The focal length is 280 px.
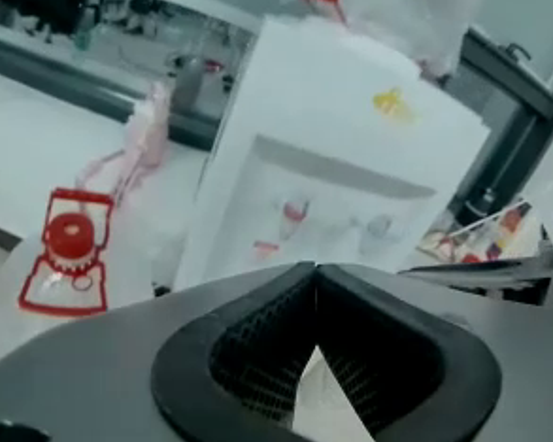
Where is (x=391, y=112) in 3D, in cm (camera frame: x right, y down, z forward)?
(11.0, -9.9, 24.4)

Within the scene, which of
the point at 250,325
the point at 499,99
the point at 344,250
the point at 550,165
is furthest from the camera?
the point at 499,99

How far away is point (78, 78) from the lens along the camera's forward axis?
29.94 inches

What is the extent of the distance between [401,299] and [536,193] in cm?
138.3

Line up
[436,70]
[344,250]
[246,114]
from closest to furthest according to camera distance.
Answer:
[246,114]
[436,70]
[344,250]

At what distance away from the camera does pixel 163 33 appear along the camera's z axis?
2.446ft

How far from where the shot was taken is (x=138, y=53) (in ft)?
2.60

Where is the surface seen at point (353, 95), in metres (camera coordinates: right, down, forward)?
(0.069, -0.110, 0.230)

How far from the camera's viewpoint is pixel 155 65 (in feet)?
2.70

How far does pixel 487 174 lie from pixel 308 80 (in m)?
1.41

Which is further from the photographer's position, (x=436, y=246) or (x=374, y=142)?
(x=436, y=246)

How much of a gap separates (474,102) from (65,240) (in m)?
1.48

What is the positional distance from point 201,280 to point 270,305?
31.3 centimetres

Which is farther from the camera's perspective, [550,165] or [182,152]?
[550,165]

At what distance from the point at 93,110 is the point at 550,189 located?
1730 mm

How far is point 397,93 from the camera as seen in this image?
232 mm

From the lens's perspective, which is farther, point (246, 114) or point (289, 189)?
point (289, 189)

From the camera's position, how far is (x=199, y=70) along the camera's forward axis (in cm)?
84.4

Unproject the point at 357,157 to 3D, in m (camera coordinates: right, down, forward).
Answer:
(0.081, -0.061, 0.273)

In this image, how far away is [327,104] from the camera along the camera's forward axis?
235 millimetres

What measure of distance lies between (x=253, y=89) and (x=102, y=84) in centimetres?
86.5

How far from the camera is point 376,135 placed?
258mm

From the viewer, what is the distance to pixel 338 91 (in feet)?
0.75
